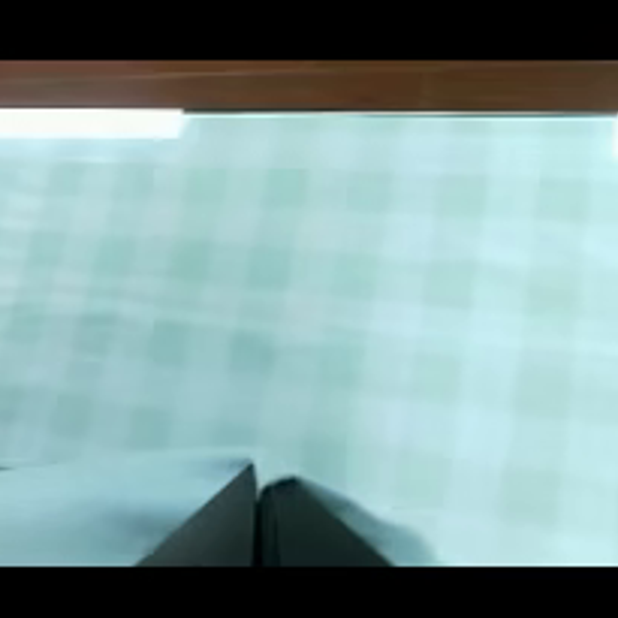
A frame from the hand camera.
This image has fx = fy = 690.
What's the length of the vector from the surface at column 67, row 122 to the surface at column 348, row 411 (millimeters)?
429
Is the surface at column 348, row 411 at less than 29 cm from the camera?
No
